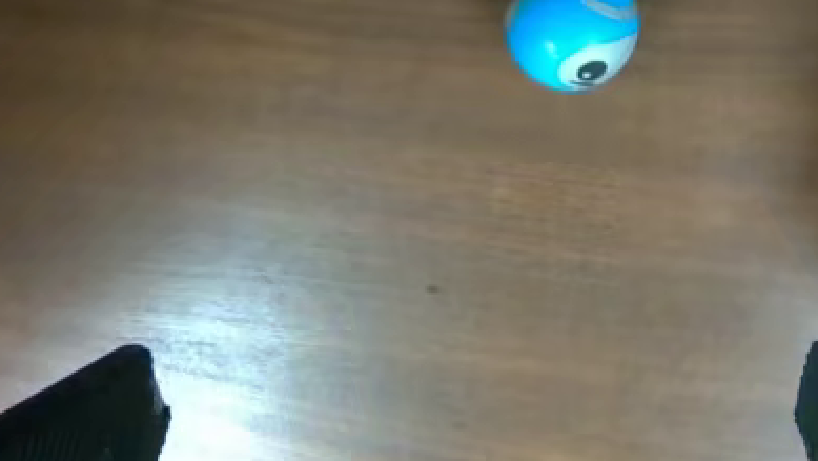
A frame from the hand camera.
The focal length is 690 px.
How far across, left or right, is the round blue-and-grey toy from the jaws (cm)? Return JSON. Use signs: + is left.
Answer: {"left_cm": -3.6}
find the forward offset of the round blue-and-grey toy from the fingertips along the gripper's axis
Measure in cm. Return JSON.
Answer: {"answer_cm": 20.8}
